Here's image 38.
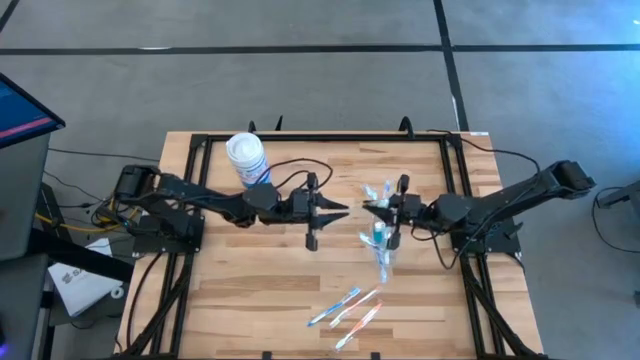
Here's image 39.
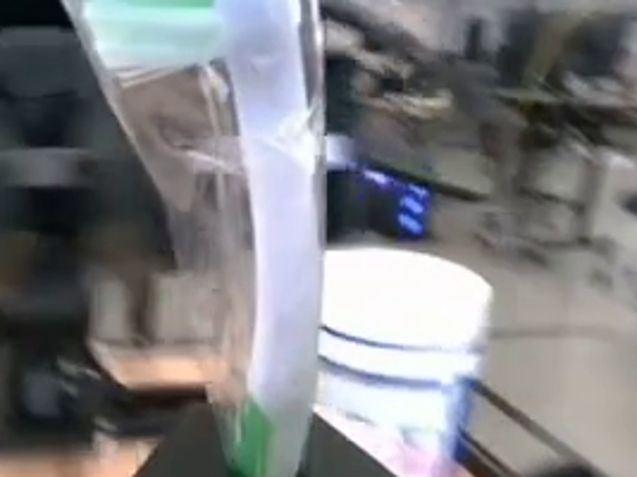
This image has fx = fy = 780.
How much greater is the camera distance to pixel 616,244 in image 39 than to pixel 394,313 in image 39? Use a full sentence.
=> The distance from the camera to pixel 616,244 in image 39 minus the distance to pixel 394,313 in image 39 comes out to 429 centimetres.
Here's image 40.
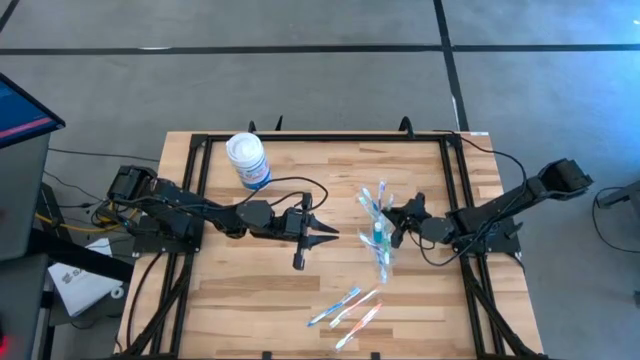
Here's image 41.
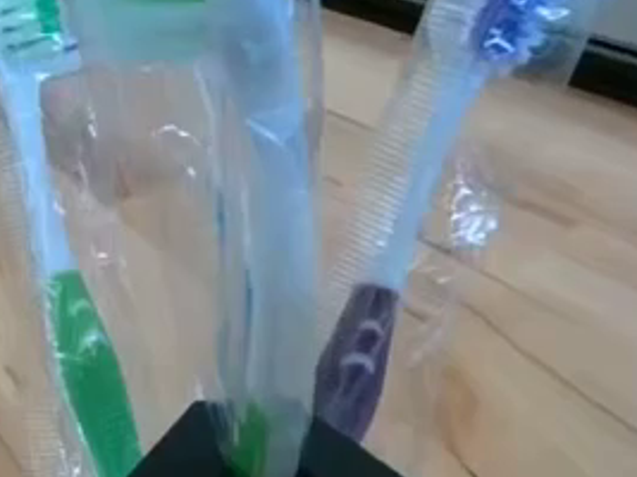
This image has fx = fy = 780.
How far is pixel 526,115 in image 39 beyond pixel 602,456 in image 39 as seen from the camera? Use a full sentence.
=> Along the optical axis, pixel 526,115 in image 39 lies beyond pixel 602,456 in image 39 by 244 centimetres.
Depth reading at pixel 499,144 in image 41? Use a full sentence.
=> The range from the camera to pixel 499,144 in image 41 is 38 centimetres.
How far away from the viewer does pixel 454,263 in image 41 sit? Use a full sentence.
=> Pixel 454,263 in image 41 is at a depth of 31 centimetres.
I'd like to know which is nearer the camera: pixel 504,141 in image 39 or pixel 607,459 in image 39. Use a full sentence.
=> Of pixel 504,141 in image 39 and pixel 607,459 in image 39, nearest the camera position is pixel 607,459 in image 39.
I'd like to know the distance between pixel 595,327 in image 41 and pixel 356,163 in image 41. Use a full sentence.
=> In the real scene, pixel 595,327 in image 41 and pixel 356,163 in image 41 are separated by 14 centimetres, point to point.
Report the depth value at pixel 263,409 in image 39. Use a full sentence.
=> Along the camera's viewing axis, pixel 263,409 in image 39 is 8 centimetres out.
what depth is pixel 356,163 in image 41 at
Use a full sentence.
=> The camera sees pixel 356,163 in image 41 at a depth of 37 centimetres.
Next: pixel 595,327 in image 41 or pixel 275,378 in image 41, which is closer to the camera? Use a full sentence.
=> Of the two, pixel 595,327 in image 41 and pixel 275,378 in image 41, the one nearest the camera is pixel 275,378 in image 41.
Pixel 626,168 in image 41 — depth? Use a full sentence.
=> From the lens, pixel 626,168 in image 41 is about 36 centimetres away.
